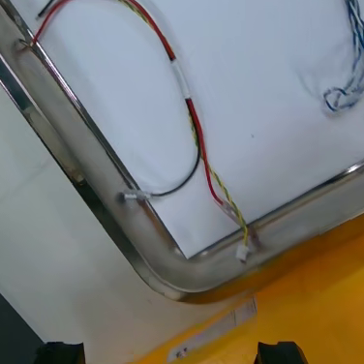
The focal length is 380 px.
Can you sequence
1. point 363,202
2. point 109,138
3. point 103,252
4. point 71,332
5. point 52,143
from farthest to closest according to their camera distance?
point 71,332 → point 103,252 → point 109,138 → point 52,143 → point 363,202

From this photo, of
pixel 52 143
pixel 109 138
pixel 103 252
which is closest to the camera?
pixel 52 143

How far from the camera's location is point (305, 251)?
0.703 feet

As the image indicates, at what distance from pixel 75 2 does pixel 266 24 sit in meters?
0.113

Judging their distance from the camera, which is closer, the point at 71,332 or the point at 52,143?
the point at 52,143

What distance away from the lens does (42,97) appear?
0.724ft

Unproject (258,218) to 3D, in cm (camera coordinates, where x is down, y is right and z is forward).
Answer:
(2.3, 4.7, 24.2)

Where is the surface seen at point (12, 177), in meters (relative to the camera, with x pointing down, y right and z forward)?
(-0.003, -0.121, 0.268)

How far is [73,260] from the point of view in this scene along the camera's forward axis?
0.922ft

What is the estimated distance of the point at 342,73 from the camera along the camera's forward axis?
21.0 centimetres

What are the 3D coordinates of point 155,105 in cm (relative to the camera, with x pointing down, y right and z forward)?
(-4.7, -1.6, 23.2)

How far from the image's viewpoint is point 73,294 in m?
0.290

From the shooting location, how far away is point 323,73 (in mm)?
211

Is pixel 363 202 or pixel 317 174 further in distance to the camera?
pixel 317 174

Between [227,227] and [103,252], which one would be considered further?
[103,252]

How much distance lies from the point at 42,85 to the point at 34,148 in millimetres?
52

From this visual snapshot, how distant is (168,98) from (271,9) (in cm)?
7.6

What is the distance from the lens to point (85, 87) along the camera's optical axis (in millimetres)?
235

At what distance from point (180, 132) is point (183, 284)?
9.2 cm

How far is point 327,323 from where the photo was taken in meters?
0.186

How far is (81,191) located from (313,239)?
0.133 meters

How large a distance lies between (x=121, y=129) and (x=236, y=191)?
0.082 m

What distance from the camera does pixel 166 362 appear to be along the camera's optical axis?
0.229 metres
